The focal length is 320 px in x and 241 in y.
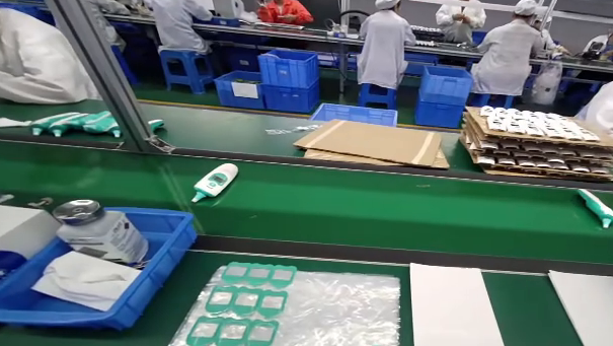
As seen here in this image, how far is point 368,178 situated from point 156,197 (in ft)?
2.20

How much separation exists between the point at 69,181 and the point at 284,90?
196.8cm

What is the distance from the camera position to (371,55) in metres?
3.09

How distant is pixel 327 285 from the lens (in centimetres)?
39.6

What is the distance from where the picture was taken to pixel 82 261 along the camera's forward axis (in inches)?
17.80

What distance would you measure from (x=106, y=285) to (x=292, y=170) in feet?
1.34

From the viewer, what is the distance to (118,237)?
1.492ft

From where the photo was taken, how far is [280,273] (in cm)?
42.0

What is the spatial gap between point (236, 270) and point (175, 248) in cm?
9.7

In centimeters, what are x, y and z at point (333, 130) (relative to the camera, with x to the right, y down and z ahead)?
(7.8, -15.3, 91.2)

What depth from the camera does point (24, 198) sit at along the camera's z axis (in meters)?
1.71

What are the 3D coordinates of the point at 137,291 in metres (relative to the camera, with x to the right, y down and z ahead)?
(-0.191, 0.183, 0.398)

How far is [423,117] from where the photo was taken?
2940 mm

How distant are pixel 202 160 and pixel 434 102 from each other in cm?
249.1

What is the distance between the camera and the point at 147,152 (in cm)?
86.9

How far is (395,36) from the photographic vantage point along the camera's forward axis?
9.586ft

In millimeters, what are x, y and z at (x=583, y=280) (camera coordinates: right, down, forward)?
(420, 214, 378)
